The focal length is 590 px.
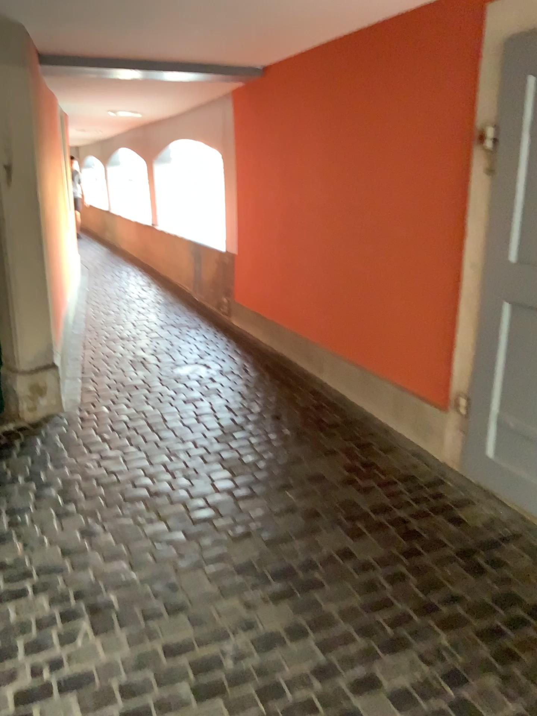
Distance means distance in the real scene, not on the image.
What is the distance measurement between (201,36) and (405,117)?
1.21 m

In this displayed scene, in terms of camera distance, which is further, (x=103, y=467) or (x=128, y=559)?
(x=103, y=467)

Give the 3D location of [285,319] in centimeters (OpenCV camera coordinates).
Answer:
(12, -28, 454)

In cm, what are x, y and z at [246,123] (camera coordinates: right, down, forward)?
(-18, -181, 463)

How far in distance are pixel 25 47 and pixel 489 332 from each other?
2848 mm

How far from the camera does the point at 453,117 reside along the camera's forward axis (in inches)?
104

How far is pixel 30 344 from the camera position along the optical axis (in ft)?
10.9

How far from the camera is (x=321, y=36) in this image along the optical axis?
10.8ft

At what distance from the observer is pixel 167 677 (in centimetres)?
173

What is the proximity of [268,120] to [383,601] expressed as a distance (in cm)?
346

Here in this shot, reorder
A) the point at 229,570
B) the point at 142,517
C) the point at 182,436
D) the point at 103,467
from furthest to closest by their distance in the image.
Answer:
the point at 182,436 → the point at 103,467 → the point at 142,517 → the point at 229,570

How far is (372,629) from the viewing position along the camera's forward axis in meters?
1.92

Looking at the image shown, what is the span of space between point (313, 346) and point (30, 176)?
6.76 ft

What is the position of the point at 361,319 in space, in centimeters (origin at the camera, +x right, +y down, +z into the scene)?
(55, -22, 356)

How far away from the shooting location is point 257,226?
478 centimetres

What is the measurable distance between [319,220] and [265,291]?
41.7 inches

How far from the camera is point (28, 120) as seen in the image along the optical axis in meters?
3.17

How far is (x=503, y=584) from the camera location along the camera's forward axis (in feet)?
6.96

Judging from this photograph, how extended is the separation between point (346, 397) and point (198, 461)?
1.17 m

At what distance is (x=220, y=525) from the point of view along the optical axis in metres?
2.45

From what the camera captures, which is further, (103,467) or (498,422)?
(103,467)

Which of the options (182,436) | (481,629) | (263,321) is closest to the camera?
(481,629)

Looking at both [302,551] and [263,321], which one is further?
[263,321]
